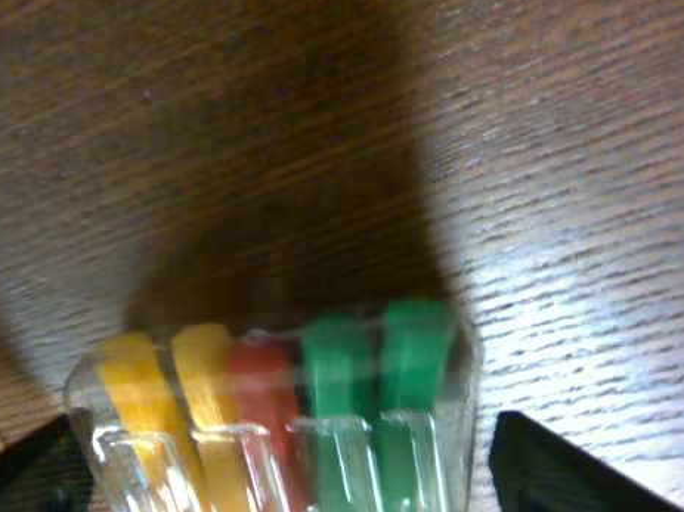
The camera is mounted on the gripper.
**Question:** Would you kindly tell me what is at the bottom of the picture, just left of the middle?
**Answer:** It is a clear plastic case with yellow, red and green pieces inside.

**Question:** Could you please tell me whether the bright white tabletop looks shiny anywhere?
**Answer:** The tabletop is dark brown, with a shiny patch.

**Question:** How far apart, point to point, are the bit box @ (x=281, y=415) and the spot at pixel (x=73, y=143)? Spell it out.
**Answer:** six centimetres

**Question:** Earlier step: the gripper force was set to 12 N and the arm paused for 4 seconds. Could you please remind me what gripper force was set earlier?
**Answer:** 12 N

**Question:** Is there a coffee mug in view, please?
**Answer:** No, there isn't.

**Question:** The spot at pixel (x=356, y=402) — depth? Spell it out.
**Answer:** eight centimetres

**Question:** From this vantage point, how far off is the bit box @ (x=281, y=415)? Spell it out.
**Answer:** eight centimetres

